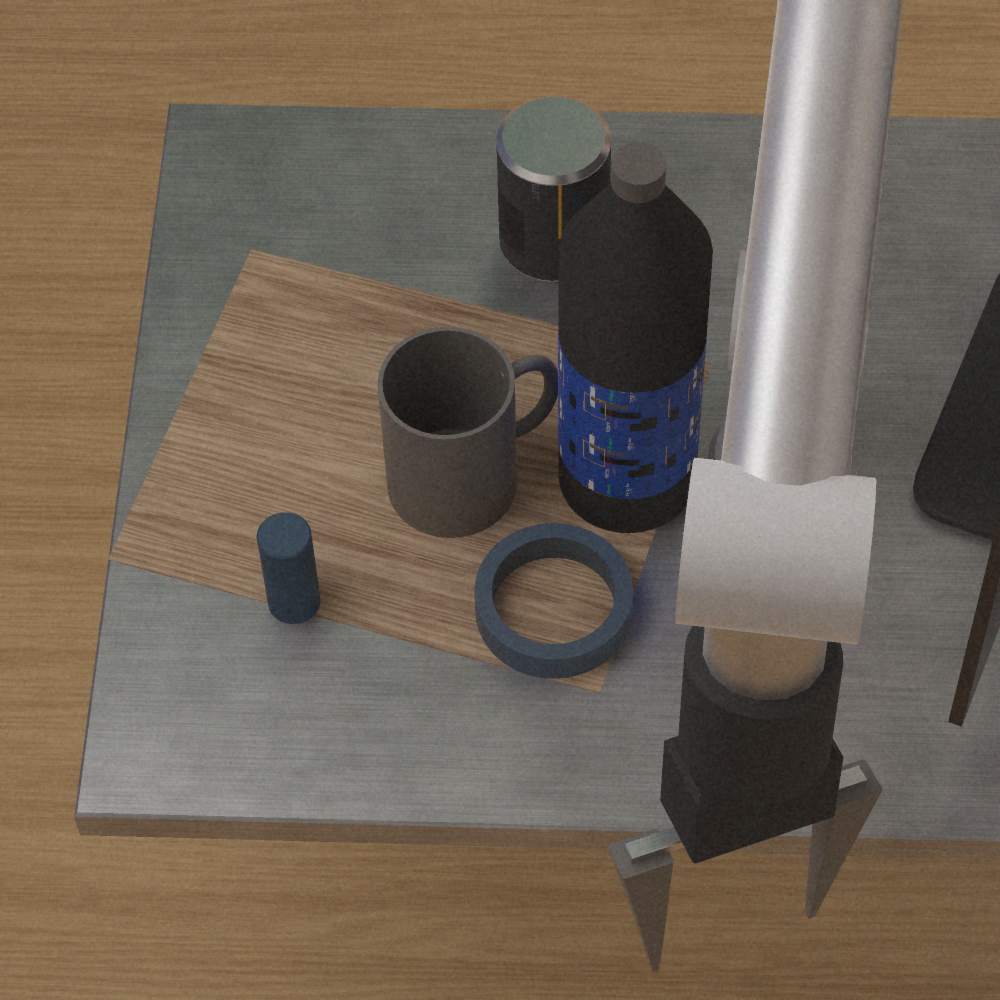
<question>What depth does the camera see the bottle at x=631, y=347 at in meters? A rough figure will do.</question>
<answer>Around 1.6 metres.</answer>
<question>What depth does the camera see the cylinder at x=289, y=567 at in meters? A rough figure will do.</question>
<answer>Around 1.7 metres.</answer>
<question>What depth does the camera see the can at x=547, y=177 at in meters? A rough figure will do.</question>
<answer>Around 1.8 metres.</answer>
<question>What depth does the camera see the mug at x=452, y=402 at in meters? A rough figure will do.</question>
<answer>Around 1.8 metres.</answer>
